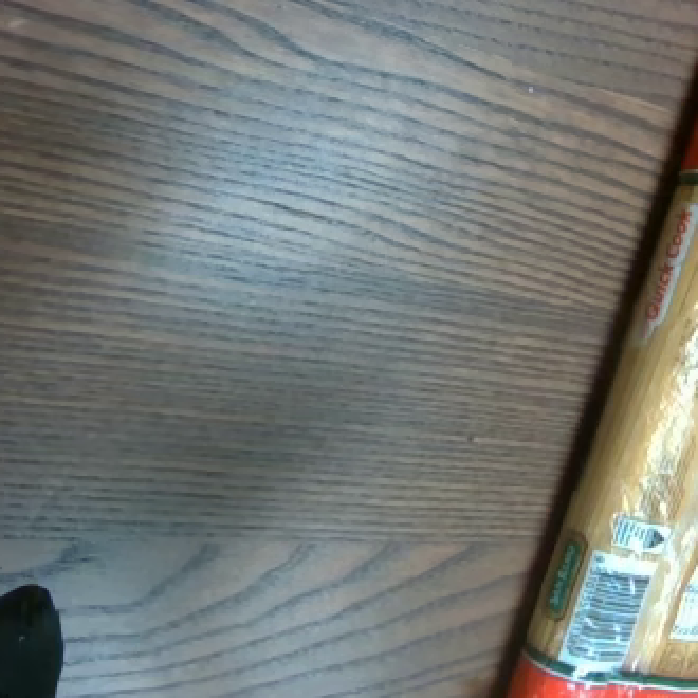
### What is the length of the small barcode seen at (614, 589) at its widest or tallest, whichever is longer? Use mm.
42

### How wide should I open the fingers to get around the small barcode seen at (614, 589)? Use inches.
0.9

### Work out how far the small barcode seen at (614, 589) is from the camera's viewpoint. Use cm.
24.4

